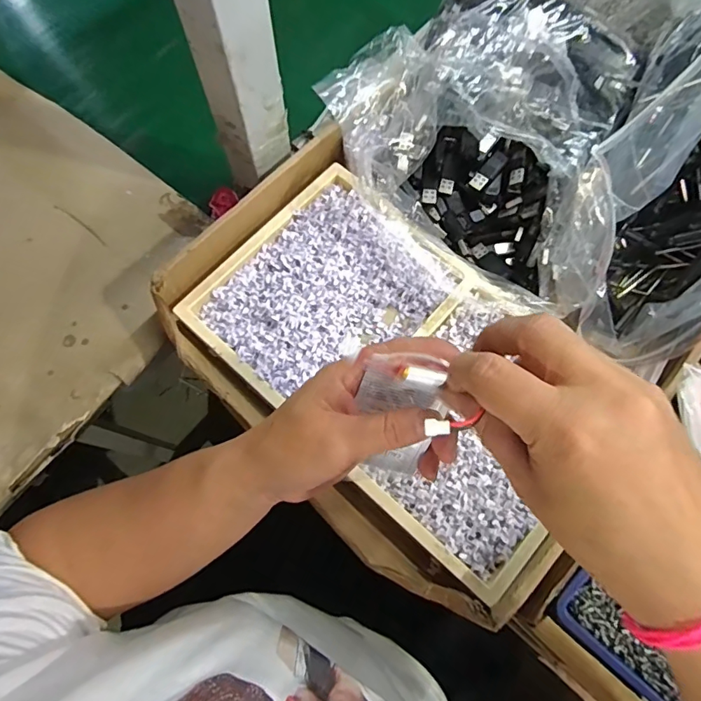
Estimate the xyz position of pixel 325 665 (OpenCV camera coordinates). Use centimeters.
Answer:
(-1.5, 18.7, 28.8)

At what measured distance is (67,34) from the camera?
0.532 meters

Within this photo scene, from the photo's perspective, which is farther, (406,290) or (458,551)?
(406,290)

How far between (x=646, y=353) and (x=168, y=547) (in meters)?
0.377

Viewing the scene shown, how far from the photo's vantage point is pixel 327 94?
40.4 centimetres

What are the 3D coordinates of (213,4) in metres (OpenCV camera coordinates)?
(-0.075, -0.190, 0.266)

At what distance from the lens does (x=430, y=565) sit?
1.186 ft

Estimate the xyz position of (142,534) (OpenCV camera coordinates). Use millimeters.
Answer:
(-120, 106, 279)

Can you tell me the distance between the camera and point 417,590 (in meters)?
0.328

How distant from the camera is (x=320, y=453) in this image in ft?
0.802

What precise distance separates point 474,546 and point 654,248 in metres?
0.289

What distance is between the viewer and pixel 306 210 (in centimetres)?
42.2

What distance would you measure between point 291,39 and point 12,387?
0.474 meters

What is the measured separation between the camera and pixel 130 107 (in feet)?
1.696

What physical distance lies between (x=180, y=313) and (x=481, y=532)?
28.5cm

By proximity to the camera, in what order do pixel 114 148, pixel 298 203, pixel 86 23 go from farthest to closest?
pixel 86 23
pixel 114 148
pixel 298 203

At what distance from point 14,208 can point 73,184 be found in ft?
0.190

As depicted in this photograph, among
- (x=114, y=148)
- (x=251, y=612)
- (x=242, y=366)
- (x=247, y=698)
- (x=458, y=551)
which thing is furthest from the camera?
(x=114, y=148)

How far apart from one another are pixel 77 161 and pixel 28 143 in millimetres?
55

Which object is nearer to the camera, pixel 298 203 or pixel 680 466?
pixel 680 466

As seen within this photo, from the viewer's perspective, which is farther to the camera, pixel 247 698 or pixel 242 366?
pixel 242 366

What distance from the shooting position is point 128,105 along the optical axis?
1.695 ft

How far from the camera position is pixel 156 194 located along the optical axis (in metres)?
0.462
